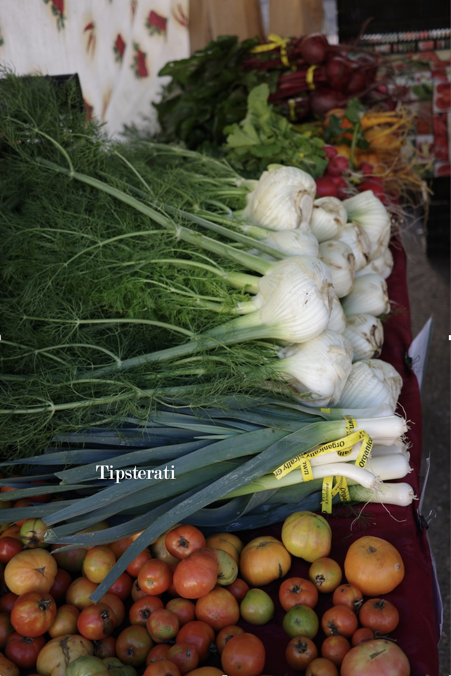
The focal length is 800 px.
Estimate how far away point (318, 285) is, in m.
1.183
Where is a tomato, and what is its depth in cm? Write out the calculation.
Pixel: (373, 566)
Edges: (351, 544), (394, 587)
Apparent size = sqrt((394 - 351)**2 + (587 - 544)**2) = 61 px
Real size ~ 7.4 cm
Distance = focal length * real size / apparent size = 800 * 7.4 / 61 = 97.0 cm
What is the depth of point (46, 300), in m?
1.211
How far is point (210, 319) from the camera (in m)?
1.223
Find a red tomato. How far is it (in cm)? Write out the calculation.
Pixel: (33, 614)
Edges: (16, 631), (51, 596)
Apparent size = sqrt((51 - 16)**2 + (631 - 596)**2) = 49 px
Real size ~ 5.7 cm
Distance = focal length * real size / apparent size = 800 * 5.7 / 49 = 93.1 cm
